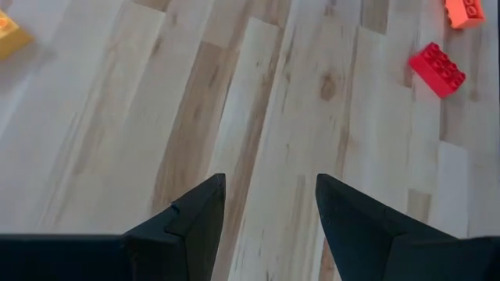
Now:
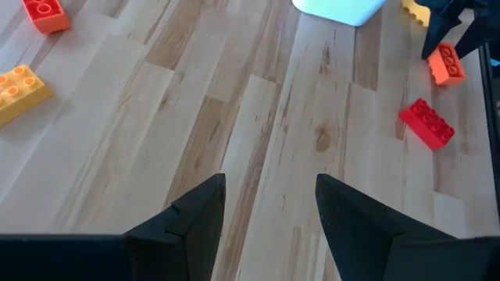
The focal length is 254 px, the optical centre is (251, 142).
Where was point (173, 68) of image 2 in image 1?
[164, 9]
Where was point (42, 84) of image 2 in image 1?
[16, 27]
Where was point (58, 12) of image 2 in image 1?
out of view
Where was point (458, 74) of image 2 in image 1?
[477, 15]
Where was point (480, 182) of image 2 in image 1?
[487, 130]
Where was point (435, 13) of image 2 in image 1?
out of view
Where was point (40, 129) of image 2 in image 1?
[21, 79]
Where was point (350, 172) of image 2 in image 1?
[355, 122]
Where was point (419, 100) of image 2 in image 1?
[431, 44]
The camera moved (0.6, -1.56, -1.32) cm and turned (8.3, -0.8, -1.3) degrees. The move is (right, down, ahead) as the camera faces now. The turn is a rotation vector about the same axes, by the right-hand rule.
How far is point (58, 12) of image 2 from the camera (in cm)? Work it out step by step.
In image 1: out of view, so can't triangulate
Estimated depth ≈ 27.9 cm
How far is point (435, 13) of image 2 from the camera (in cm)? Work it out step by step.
In image 1: out of view, so can't triangulate
Estimated depth ≈ 34.5 cm
